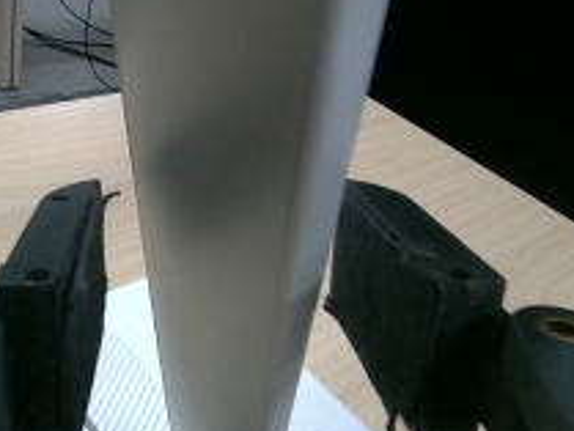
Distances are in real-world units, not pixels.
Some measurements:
Kindly provide the distance between the spot at pixel column 479, row 146 and the spot at pixel column 385, row 179. -> 31.9 inches.
I'd like the distance from the camera to the spot at pixel column 385, row 179. -> 21.0 inches.
I want to know how far the spot at pixel column 479, row 146 is from the camera. -> 50.4 inches.
Find the distance between the spot at pixel column 248, row 292 and the camera. -> 4.0 inches.
I'd like the distance from the camera to the spot at pixel column 226, row 391. -> 5.2 inches.
distance the spot at pixel column 248, row 292 and the spot at pixel column 226, row 391 -> 1.5 inches.
Would the spot at pixel column 56, row 380 be more than 2 inches from the camera in this shot? Yes or no? -> Yes.
What's the range from the camera to the spot at pixel column 193, row 402? -> 6.1 inches.
